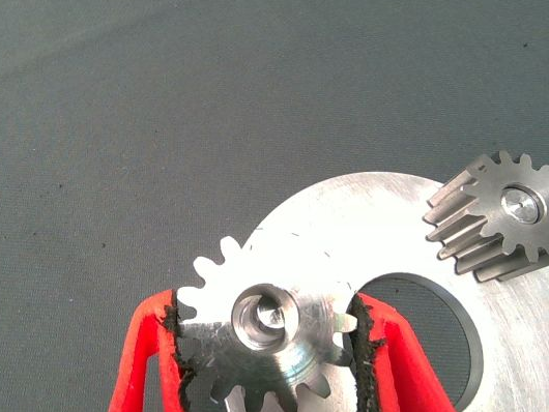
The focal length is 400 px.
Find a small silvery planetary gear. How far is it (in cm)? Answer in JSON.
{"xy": [488, 214], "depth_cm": 12.7}
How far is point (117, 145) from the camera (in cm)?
17.0
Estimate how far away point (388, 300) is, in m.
0.149
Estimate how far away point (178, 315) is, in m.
0.090
